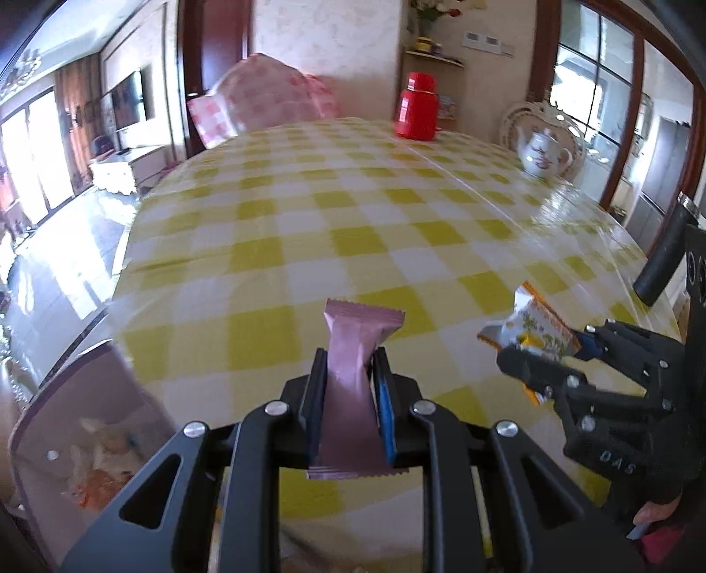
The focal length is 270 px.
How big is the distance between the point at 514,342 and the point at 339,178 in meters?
0.409

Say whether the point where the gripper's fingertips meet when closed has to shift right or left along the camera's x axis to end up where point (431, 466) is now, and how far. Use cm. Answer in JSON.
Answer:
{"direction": "right", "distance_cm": 2.1}

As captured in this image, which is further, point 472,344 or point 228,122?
point 228,122

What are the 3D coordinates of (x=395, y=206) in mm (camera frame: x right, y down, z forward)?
(64, -124, 386)

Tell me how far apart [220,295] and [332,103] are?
4.905 feet

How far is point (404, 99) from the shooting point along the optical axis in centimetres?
70.5

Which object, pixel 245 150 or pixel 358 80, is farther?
pixel 358 80

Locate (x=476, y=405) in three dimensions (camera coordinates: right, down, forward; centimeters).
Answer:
(9.1, 8.5, 17.2)

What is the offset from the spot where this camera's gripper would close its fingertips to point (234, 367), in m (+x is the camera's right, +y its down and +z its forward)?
(-0.087, 0.023, 0.054)

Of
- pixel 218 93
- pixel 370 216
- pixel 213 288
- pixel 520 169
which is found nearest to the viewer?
pixel 213 288

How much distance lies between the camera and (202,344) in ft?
0.640

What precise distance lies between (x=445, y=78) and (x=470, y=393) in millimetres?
1725

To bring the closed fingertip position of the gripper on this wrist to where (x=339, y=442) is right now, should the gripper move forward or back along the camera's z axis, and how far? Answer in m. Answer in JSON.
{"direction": "back", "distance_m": 0.045}

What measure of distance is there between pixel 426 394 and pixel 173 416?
0.186m

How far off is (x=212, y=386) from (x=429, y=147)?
0.800 meters

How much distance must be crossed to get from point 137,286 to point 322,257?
21.7 cm

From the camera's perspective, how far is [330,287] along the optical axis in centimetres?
25.2

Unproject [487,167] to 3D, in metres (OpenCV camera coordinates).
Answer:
(0.379, -0.343, 0.638)

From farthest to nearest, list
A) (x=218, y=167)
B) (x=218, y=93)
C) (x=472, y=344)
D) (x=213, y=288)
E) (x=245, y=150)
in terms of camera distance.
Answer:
1. (x=218, y=93)
2. (x=245, y=150)
3. (x=218, y=167)
4. (x=213, y=288)
5. (x=472, y=344)

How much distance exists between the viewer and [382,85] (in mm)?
1147

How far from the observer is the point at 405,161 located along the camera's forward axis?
56.5 cm

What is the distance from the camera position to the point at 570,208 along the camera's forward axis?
1.700 ft

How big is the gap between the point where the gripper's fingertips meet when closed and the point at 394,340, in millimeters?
89

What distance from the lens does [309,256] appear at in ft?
0.935

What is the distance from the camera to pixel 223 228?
1.049 ft

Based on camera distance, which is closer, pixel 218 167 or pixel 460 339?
pixel 460 339

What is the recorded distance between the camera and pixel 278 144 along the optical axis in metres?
0.635
